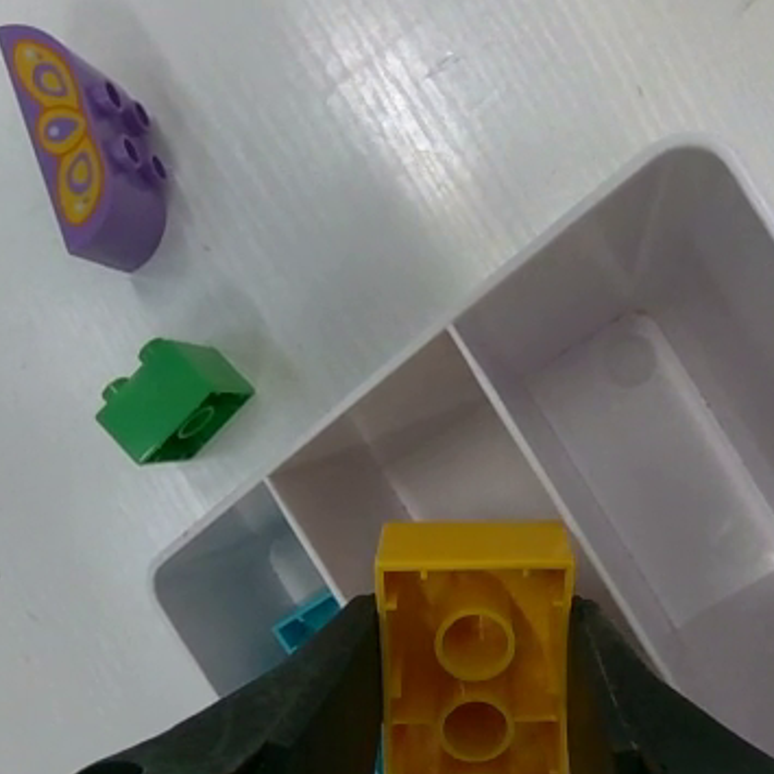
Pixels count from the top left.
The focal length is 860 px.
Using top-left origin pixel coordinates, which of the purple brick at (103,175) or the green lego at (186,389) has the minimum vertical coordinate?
the purple brick
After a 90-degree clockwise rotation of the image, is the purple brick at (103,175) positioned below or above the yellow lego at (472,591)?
above
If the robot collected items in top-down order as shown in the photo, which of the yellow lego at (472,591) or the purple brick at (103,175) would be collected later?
the yellow lego
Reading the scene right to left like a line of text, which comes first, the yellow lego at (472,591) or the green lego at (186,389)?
the yellow lego
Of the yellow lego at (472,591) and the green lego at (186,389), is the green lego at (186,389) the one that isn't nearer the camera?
yes
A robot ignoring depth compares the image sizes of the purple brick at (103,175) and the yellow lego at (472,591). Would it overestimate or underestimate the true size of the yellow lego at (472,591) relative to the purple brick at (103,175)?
overestimate
